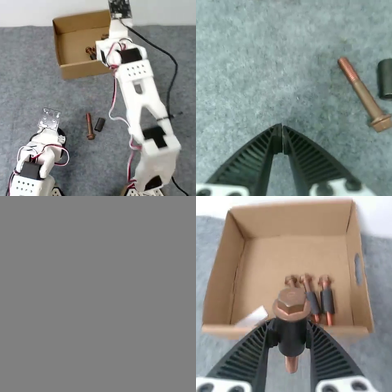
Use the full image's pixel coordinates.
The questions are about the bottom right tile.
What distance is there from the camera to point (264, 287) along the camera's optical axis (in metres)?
0.30

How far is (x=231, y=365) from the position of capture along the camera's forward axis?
0.290 ft

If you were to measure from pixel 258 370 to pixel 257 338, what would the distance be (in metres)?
0.02

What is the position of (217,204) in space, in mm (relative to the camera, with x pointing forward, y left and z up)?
(357, 145, 169)

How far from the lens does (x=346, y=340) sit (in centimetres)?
24.6

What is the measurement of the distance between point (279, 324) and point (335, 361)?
4.0 centimetres

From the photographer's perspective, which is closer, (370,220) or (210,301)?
(210,301)

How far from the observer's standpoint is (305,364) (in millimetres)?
250

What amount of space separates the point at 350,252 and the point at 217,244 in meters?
0.25

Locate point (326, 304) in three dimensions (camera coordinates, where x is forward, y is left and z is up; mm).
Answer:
(264, -47, -15)

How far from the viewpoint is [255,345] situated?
0.10 m

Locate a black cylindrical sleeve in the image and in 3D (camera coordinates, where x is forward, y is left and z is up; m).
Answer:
(290, 339), at (0.118, 0.002, -0.029)

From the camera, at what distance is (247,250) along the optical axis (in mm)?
341

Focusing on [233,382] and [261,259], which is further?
[261,259]

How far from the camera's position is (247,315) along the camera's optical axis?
287mm

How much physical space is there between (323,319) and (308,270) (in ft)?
0.29

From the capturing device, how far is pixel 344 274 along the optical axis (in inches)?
11.72

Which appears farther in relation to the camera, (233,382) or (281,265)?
(281,265)
